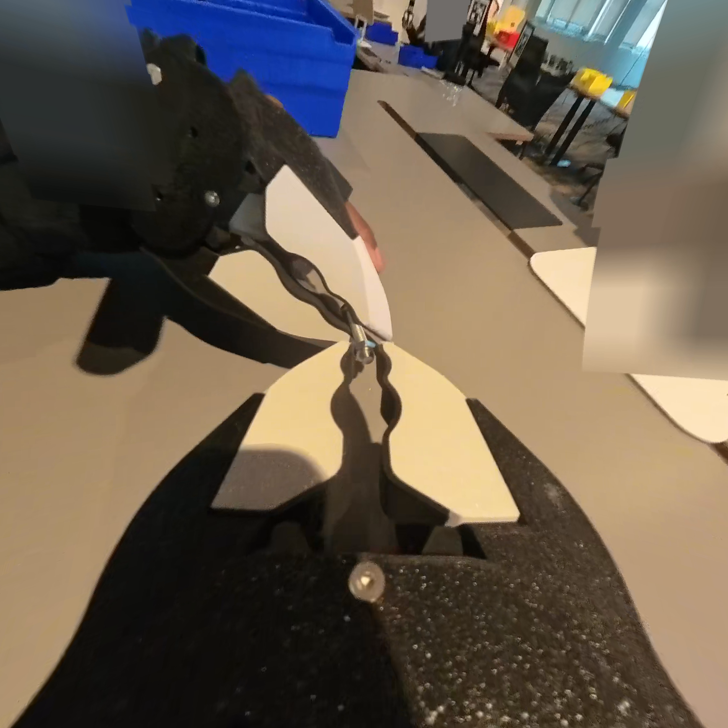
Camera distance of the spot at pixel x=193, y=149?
Maybe 12.5 cm.
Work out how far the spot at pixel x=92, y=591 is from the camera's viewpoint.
Depth: 12.7 cm.
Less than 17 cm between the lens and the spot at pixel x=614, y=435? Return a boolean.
false
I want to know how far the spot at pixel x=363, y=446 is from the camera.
About 18.3 cm.
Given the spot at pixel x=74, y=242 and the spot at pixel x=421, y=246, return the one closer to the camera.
The spot at pixel x=74, y=242 is closer.
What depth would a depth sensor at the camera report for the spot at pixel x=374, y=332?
Maybe 16.2 cm.
